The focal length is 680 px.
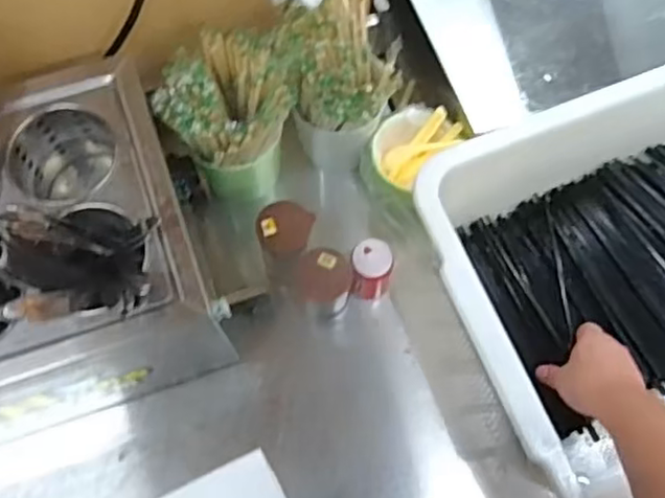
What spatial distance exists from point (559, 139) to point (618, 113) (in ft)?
0.315

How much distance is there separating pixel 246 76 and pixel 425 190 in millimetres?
210

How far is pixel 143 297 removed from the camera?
0.568m

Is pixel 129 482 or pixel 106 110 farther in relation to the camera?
pixel 129 482

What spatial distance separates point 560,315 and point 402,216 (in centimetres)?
21.3

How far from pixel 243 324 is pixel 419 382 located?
0.219 meters

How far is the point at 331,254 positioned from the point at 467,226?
0.196 m

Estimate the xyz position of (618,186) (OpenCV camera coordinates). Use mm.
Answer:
(352, -77, 843)

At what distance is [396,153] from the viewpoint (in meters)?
0.844

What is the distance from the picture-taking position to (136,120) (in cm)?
66.0

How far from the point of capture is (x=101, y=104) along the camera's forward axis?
2.161 feet

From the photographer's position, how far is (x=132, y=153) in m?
0.650

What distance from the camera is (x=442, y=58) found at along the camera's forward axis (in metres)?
0.819

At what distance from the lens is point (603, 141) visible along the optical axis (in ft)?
2.819

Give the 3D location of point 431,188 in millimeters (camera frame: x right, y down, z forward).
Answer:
(100, -61, 695)

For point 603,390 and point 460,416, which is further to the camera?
point 460,416

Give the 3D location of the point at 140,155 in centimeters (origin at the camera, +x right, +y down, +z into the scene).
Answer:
(-18.2, -8.9, 65.1)

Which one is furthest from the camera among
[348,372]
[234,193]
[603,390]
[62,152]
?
[234,193]

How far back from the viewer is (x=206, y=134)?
66.0cm

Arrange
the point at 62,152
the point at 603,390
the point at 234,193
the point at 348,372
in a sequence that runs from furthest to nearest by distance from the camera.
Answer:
the point at 234,193 → the point at 348,372 → the point at 62,152 → the point at 603,390

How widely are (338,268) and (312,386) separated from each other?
0.163 meters

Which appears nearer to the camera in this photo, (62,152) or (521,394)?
(521,394)

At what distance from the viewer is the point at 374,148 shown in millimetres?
822
